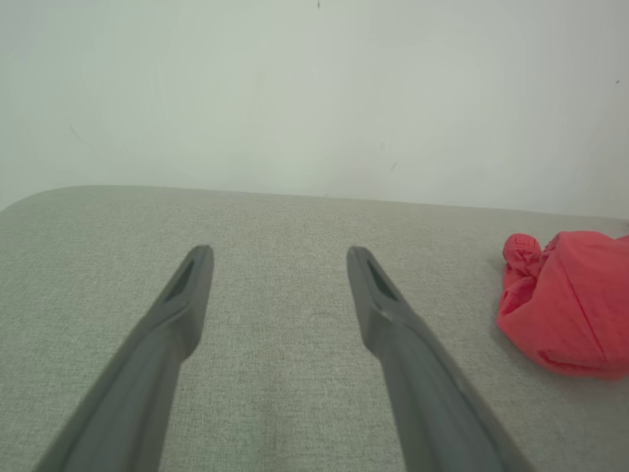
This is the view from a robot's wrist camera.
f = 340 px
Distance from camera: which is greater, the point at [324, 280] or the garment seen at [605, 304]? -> the point at [324, 280]
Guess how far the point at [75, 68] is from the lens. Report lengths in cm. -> 49.5 cm
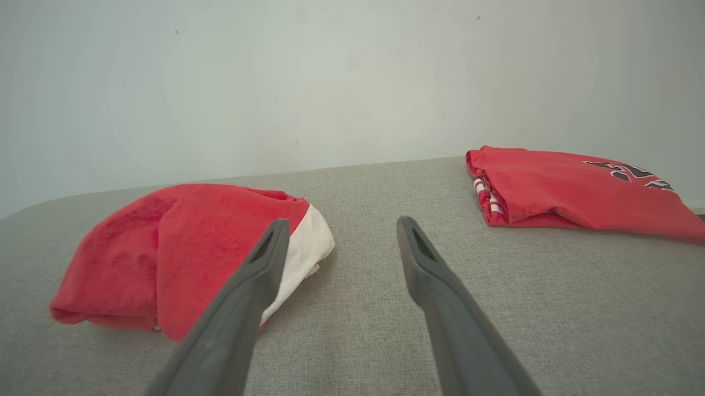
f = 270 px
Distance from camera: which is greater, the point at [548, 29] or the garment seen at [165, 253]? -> the point at [548, 29]
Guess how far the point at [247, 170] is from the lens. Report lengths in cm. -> 65.3 cm
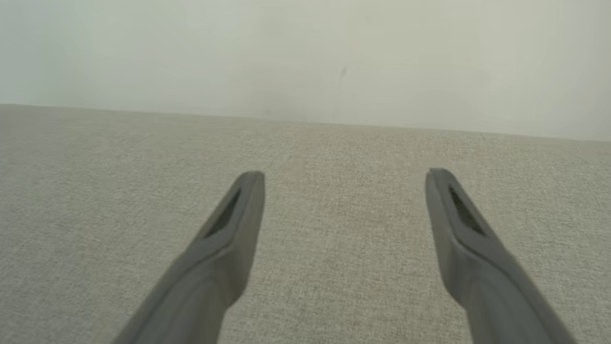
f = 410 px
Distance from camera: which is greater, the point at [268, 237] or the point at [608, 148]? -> the point at [608, 148]
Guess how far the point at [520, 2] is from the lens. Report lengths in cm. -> 44.2 cm
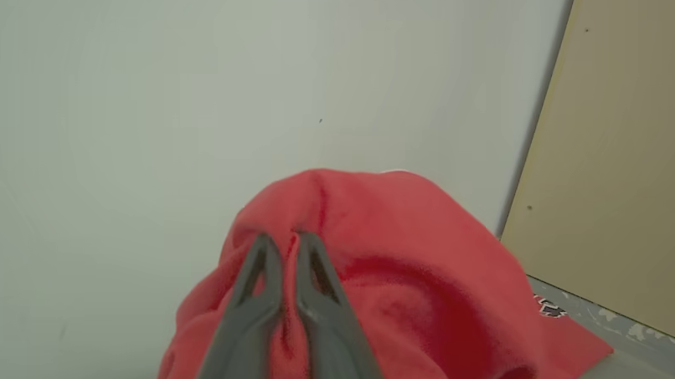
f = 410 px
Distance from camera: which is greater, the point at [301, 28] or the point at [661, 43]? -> the point at [661, 43]
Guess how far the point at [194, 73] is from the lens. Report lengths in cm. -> 46.4 cm
